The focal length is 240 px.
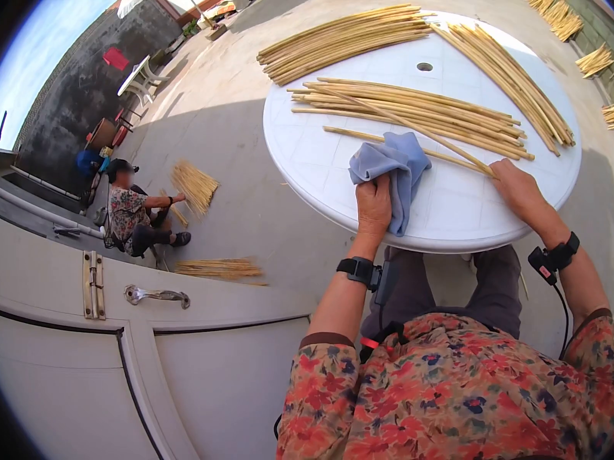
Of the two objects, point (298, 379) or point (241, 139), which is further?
point (241, 139)

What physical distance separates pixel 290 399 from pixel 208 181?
1.69 metres

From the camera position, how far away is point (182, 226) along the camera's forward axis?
1.70 m

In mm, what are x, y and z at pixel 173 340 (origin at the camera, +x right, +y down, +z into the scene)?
(-243, 197, 343)

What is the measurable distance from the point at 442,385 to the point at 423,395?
0.02 meters

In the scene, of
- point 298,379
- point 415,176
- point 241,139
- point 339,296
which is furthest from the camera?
point 241,139

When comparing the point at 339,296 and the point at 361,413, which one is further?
the point at 339,296

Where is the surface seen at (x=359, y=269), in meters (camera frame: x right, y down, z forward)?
(0.077, 0.058, 0.336)

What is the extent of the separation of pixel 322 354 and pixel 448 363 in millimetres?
152

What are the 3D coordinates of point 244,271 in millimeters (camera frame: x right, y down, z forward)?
(-365, 240, 1338)

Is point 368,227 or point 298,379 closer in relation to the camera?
point 298,379

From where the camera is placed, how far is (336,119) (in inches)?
19.18

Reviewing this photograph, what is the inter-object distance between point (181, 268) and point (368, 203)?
1707mm

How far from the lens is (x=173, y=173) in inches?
75.75

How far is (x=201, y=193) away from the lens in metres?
1.64

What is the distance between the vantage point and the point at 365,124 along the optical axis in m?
0.46

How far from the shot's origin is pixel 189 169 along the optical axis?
1.79 metres

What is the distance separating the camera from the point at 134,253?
4.975 feet

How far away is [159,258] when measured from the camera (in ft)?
5.81

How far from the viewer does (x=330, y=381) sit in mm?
225

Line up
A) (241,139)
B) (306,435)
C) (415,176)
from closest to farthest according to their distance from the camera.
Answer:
(306,435) → (415,176) → (241,139)

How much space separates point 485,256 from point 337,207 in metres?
0.48

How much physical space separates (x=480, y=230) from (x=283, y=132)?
473 mm
